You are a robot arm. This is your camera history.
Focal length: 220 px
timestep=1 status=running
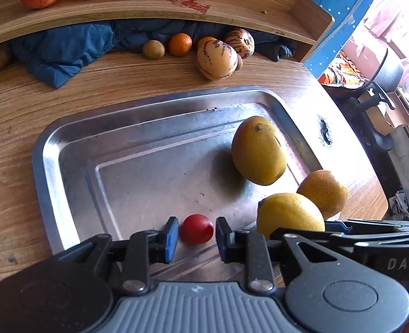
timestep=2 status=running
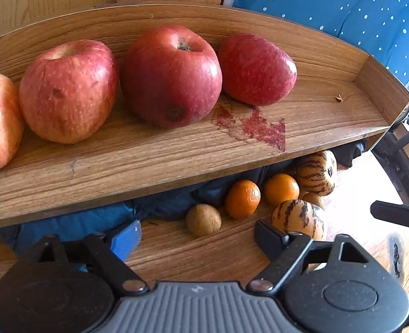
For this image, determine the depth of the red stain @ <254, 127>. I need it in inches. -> 6.6
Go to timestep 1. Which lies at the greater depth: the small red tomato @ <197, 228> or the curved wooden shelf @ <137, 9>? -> curved wooden shelf
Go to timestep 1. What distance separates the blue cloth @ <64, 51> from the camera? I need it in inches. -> 7.1
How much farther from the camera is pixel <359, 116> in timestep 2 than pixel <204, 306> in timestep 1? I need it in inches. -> 7.1
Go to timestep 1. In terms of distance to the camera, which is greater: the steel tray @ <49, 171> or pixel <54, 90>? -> pixel <54, 90>
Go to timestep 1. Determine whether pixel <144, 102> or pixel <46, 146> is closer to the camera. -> pixel <46, 146>
